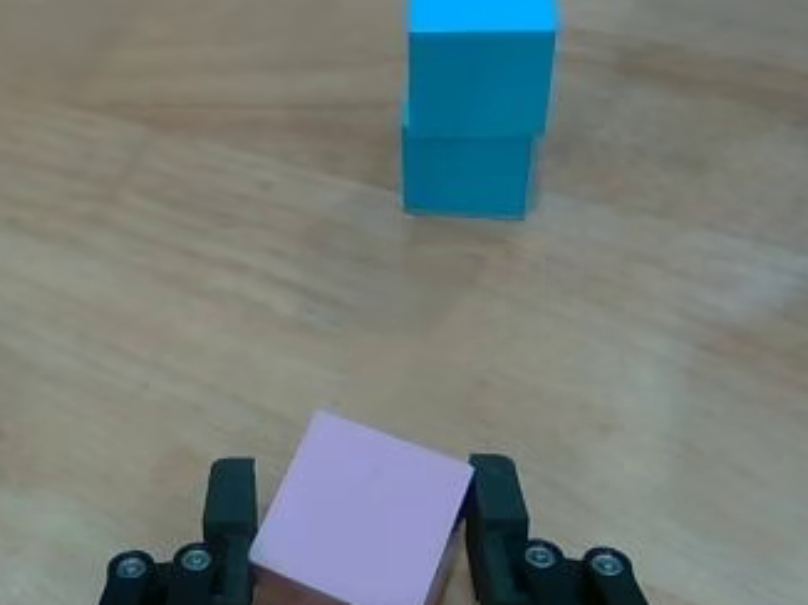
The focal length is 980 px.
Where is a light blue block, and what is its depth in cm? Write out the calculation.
Location: (482, 8)
Edge pixels: (411, 39), (557, 41)
Size in the image = √((557 − 411)² + (41 − 39)²) = 146 px
Actual size ≈ 2.9 cm
Distance from the camera = focal length × actual size ÷ size in the image = 980 × 2.9 ÷ 146 = 19.5 cm
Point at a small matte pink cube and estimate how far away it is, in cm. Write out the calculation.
Location: (353, 541)
Edge pixels: (272, 508), (444, 571)
Size in the image = √((444 − 272)² + (571 − 508)²) = 183 px
Actual size ≈ 3.0 cm
Distance from the camera = focal length × actual size ÷ size in the image = 980 × 3.0 ÷ 183 = 16.1 cm
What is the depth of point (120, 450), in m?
0.211
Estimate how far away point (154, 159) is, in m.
0.266
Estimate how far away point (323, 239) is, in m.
0.242
